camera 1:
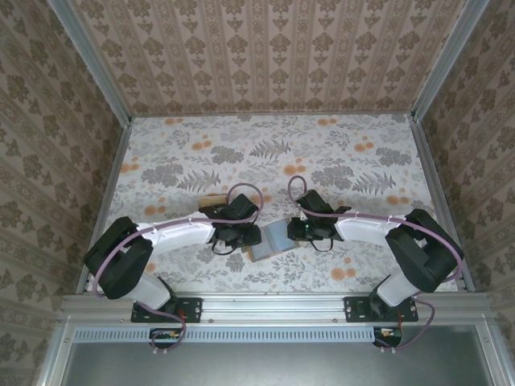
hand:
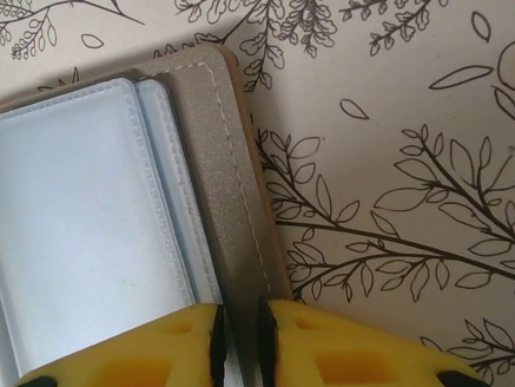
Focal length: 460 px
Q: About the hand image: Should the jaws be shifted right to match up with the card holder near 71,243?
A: No
